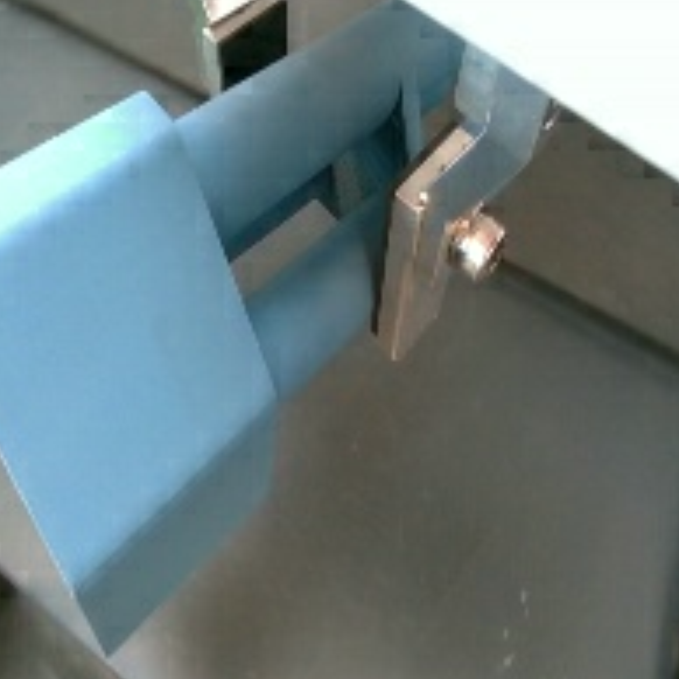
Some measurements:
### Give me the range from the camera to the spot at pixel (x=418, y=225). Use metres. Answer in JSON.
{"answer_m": 0.106}

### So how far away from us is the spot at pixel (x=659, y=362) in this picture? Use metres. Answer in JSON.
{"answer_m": 0.262}

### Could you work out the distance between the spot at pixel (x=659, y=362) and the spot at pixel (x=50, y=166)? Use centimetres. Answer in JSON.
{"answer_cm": 26.6}

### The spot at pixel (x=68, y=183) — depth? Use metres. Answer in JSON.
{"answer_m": 0.076}

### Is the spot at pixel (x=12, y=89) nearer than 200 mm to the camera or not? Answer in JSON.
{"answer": false}

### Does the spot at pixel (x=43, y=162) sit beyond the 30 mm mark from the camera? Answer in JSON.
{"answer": true}

